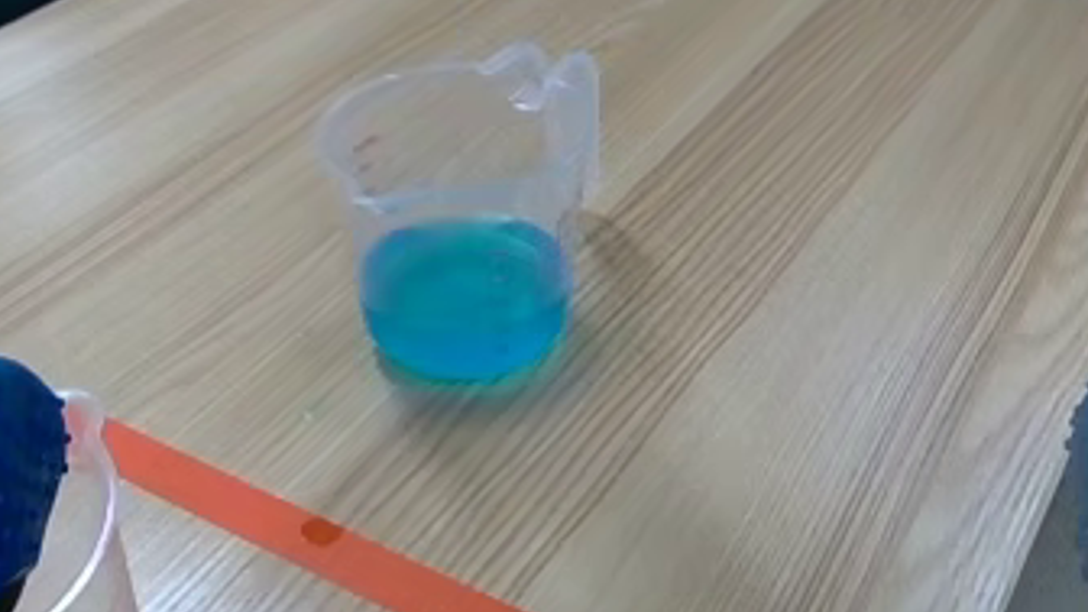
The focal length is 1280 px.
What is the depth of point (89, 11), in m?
0.738
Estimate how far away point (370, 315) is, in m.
0.450
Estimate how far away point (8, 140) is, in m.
0.618
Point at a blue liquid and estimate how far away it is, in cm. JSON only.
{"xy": [467, 299], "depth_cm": 42.8}
